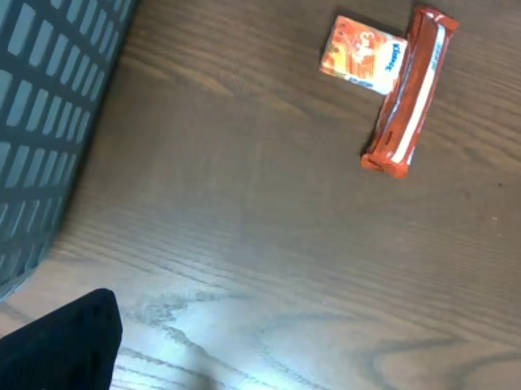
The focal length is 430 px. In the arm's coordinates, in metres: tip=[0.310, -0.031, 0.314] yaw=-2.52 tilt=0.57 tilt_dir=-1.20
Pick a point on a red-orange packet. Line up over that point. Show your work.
Red-orange packet: pixel (387, 157)
Going straight down, the gripper lands at: (265, 229)
Error right in the picture ≈ 0.115 m
Error up in the picture ≈ 0.070 m
Picture right, in the arm's axes = (cos(yaw), sin(yaw)) = (cos(-2.52), sin(-2.52)) = (-0.813, -0.582)
Picture up, in the arm's axes = (-sin(yaw), cos(yaw)) = (0.582, -0.813)
Move = error right × picture right + error up × picture up = 0.115 × (-0.813, -0.582) + 0.070 × (0.582, -0.813) = (-0.053, -0.124) m
Target = tip + move = (0.310, -0.031) + (-0.053, -0.124) = (0.257, -0.155) m
Distance to move = √((-0.053)² + (-0.124)²) = 0.135 m
Lined up to begin with (within 0.02 m)? 0.135 ≥ 0.02, so no
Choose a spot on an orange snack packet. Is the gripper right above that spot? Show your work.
Orange snack packet: pixel (363, 52)
Going straight down, the gripper lands at: (265, 229)
Error right in the picture ≈ 0.089 m
Error up in the picture ≈ 0.172 m
Picture right, in the arm's axes = (cos(yaw), sin(yaw)) = (cos(-2.52), sin(-2.52)) = (-0.813, -0.582)
Picture up, in the arm's axes = (-sin(yaw), cos(yaw)) = (0.582, -0.813)
Move = error right × picture right + error up × picture up = 0.089 × (-0.813, -0.582) + 0.172 × (0.582, -0.813) = (0.028, -0.192) m
Target = tip + move = (0.310, -0.031) + (0.028, -0.192) = (0.338, -0.223) m
Distance to move = √(0.028² + (-0.192)²) = 0.194 m
Lined up (within 0.02 m)? 0.194 ≥ 0.02, so no
